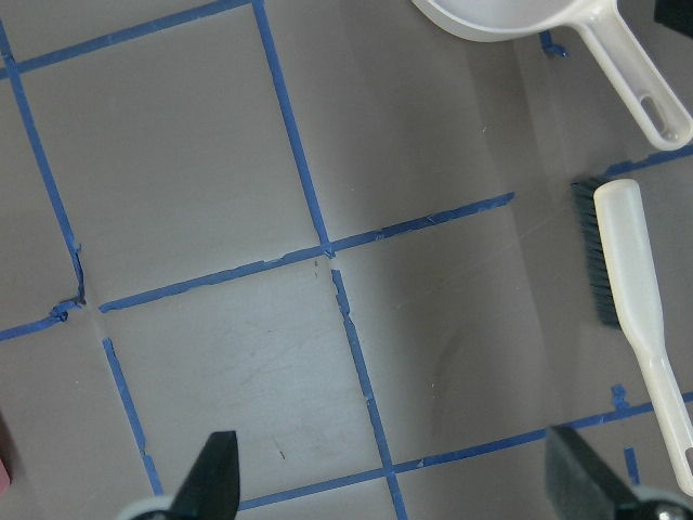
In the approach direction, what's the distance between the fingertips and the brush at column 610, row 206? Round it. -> 27cm
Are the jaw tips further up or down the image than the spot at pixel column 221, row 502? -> Up
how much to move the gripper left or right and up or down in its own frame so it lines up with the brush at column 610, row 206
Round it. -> Right 20cm, then up 7cm
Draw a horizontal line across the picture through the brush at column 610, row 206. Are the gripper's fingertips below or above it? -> Below
